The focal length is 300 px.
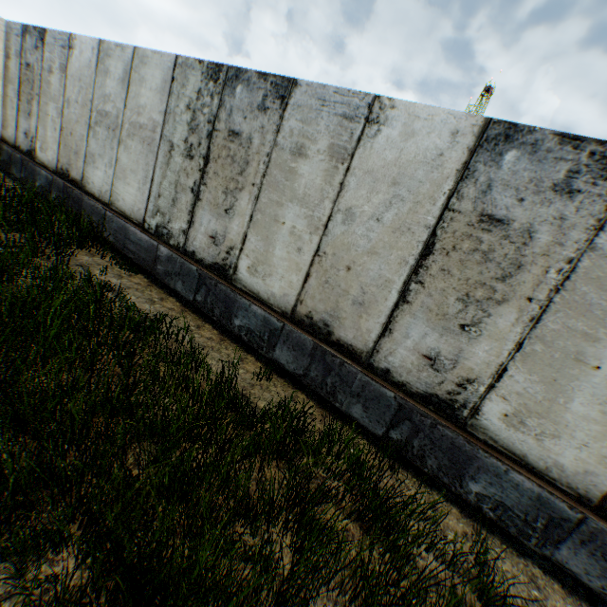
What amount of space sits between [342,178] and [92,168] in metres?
5.91

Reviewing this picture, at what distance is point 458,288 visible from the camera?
10.6 ft

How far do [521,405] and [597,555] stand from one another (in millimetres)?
1445

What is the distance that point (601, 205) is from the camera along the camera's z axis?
261cm

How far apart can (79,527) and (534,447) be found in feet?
12.8

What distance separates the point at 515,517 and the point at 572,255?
8.77ft

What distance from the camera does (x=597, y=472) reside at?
110 inches

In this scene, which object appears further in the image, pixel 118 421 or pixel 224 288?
pixel 224 288

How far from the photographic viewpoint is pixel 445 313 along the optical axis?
3307mm

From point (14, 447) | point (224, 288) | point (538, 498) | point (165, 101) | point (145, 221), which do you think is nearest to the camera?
point (14, 447)

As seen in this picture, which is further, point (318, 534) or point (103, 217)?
point (103, 217)

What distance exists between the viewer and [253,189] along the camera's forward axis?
4438 millimetres

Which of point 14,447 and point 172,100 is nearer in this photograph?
point 14,447

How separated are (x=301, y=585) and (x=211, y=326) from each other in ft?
12.4

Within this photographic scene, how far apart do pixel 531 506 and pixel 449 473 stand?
29.9 inches

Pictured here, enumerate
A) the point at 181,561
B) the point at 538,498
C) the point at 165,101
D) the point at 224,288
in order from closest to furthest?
the point at 181,561 < the point at 538,498 < the point at 224,288 < the point at 165,101

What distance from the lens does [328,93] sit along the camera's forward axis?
3.73m

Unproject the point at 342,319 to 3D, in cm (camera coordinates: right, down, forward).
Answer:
(51, 20, 392)

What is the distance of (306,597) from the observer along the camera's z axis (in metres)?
2.03

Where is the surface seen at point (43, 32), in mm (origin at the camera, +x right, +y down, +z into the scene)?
(-6028, -6270, 7027)

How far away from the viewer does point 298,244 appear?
13.6ft

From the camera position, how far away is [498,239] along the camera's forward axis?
3002 mm

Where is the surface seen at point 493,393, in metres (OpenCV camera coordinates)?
(1.97, 0.93, 3.15)
